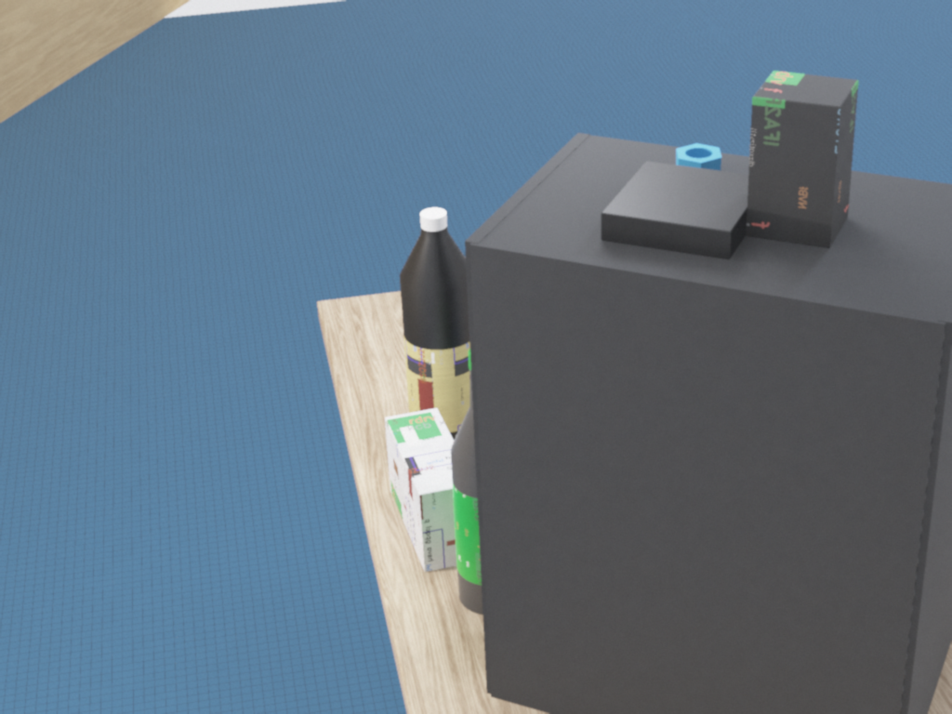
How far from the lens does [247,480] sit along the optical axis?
11.545 feet

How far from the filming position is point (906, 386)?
126.5cm

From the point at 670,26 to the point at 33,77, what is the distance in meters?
2.278

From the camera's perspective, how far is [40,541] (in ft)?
11.002

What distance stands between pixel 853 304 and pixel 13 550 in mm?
2447

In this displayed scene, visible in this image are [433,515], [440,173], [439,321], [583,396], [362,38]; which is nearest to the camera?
[583,396]

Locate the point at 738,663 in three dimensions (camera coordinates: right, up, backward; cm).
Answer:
(23.6, -27.5, -146.8)

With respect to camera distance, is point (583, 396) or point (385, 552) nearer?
point (583, 396)

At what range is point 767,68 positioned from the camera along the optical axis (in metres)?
5.583

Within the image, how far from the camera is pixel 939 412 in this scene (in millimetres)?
1268

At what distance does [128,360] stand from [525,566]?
8.649 ft

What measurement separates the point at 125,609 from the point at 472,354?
1.901m

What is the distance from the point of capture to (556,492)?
4.808 feet

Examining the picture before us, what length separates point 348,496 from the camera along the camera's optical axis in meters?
3.449

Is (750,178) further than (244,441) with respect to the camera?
No

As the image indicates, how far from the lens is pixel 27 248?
457.3cm

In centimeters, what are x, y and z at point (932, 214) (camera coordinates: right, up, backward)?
(38.9, 12.1, -139.4)
